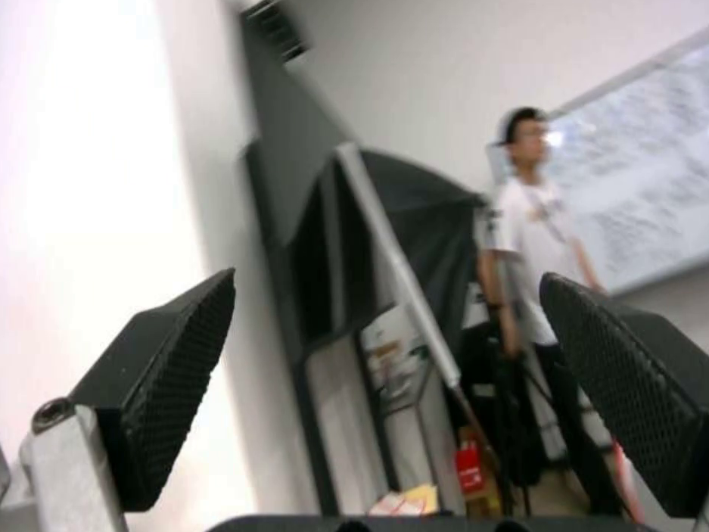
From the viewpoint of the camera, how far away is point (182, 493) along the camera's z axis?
0.771 meters

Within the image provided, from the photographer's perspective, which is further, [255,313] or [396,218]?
[396,218]

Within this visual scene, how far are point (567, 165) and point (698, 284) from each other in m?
0.862

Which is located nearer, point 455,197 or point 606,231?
point 455,197

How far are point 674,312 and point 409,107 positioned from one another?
1838 mm

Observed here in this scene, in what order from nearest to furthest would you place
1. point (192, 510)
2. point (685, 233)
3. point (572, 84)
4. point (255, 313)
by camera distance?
1. point (192, 510)
2. point (255, 313)
3. point (685, 233)
4. point (572, 84)

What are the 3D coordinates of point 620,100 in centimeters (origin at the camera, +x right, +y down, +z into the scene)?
(151.4, -70.7, 207.5)

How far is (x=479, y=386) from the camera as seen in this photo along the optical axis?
8.078 feet

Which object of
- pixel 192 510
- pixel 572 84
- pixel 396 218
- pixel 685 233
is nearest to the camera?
pixel 192 510

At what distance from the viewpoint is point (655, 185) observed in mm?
2013

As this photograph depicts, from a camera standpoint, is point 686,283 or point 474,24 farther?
point 474,24

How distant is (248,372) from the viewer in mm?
854

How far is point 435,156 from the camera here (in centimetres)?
260.3

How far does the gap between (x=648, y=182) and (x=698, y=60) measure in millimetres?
529

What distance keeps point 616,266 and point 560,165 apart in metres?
0.526

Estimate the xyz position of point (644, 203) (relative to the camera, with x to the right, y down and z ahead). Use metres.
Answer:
(1.607, -0.258, 2.025)

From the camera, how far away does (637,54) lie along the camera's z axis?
2.203m

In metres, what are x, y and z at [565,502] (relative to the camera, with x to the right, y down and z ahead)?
(1.178, 0.987, 2.045)

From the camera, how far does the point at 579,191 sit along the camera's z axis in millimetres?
2125

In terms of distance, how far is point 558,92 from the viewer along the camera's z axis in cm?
235.2

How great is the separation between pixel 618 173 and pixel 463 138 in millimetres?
917

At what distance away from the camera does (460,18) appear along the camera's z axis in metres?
2.532

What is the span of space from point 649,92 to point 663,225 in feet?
1.847
